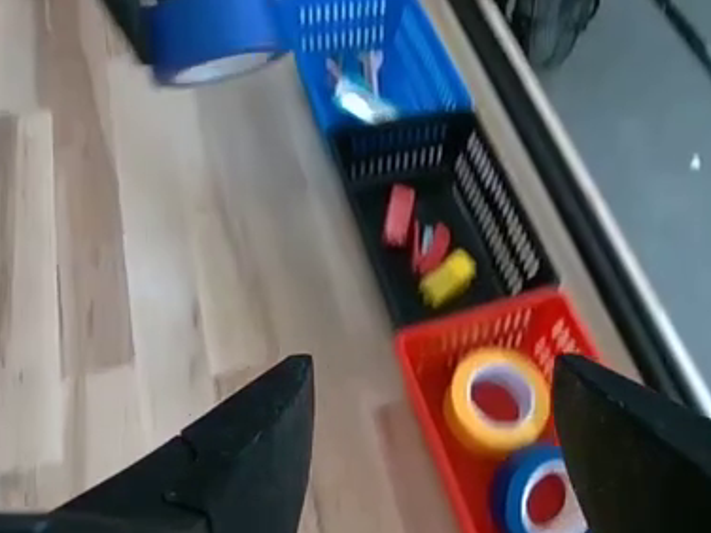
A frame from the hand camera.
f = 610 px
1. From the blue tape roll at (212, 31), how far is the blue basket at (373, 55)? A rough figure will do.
About 29 centimetres.
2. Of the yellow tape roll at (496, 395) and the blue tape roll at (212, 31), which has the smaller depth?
Pretty sure it's the blue tape roll.
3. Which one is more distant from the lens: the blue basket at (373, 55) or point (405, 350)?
I think the blue basket at (373, 55).
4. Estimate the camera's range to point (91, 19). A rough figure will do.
Point (91, 19) sits about 55 centimetres away.
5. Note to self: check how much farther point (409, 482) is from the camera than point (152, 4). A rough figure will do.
It's 12 centimetres farther away.
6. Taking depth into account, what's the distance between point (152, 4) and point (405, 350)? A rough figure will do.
Roughly 22 centimetres.
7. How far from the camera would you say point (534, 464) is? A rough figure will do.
About 33 centimetres from the camera.
